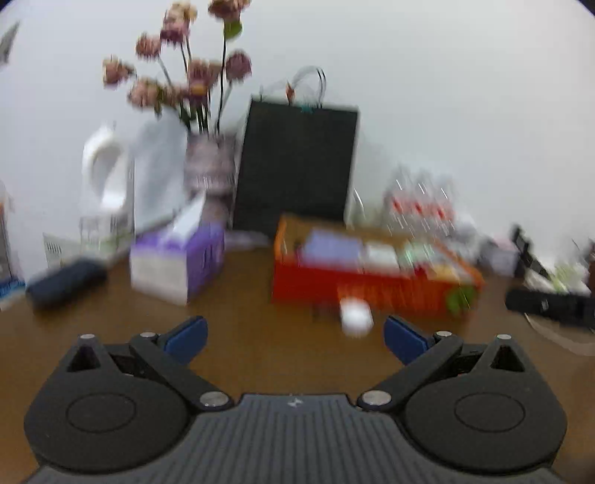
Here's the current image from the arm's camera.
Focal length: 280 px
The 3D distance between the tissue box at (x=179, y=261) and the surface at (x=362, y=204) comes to 51.4 cm.
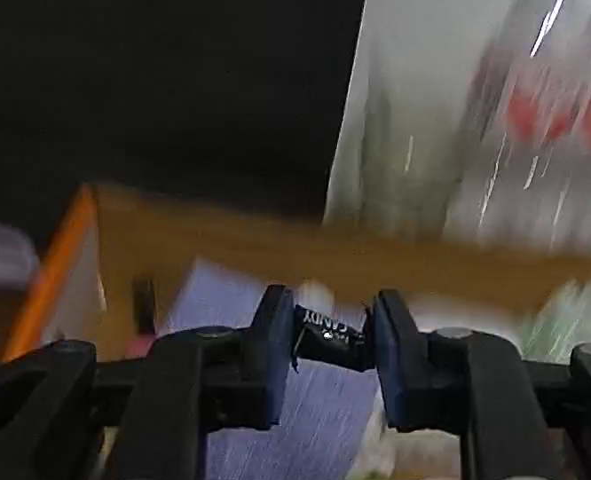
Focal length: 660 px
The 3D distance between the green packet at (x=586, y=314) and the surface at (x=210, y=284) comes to 20.9 cm.
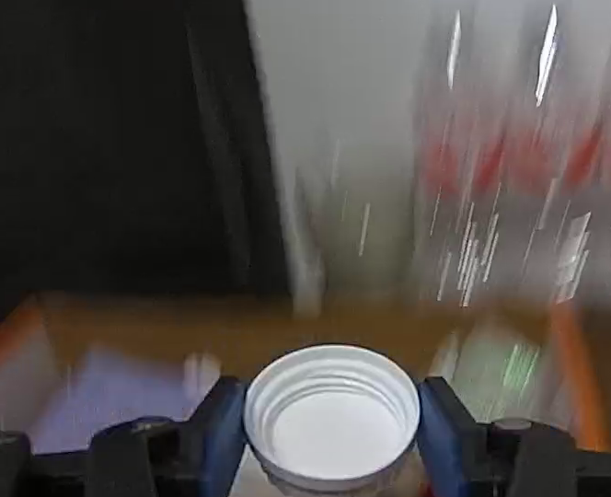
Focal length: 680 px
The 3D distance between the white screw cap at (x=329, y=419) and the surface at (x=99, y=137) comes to 35.8 cm.
